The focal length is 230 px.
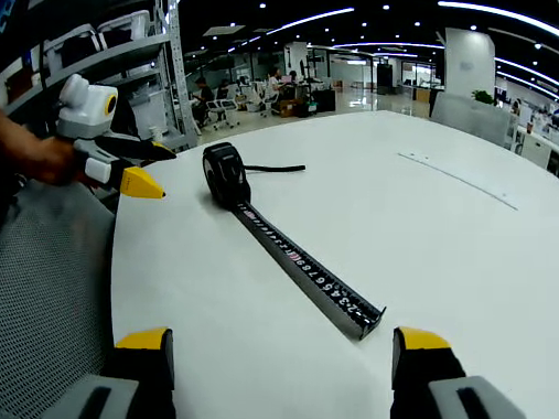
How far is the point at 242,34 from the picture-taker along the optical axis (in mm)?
4961

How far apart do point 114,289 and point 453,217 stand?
449 millimetres

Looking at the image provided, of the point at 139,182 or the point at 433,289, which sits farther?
the point at 139,182

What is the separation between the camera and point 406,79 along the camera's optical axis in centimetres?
500.5

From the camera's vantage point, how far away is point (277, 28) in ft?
15.955

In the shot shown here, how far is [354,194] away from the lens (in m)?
0.335

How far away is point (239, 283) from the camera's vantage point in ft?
0.697

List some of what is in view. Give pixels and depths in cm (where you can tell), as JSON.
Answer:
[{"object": "blade", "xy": [303, 265], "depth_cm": 21.2}, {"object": "mesh chair", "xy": [28, 281]}]

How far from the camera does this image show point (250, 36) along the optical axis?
5.054 meters

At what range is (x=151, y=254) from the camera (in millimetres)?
259

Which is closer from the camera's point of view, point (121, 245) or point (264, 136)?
point (121, 245)

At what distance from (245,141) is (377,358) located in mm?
602

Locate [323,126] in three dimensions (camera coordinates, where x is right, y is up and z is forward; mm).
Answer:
(143, 275, 725)

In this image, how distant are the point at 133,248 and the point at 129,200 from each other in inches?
7.47

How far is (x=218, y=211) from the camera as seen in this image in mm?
330

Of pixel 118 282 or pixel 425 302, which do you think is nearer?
pixel 425 302

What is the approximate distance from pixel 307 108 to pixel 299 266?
5.044m

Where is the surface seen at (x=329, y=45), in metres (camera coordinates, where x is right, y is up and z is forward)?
(1.350, 4.643, 5.289)
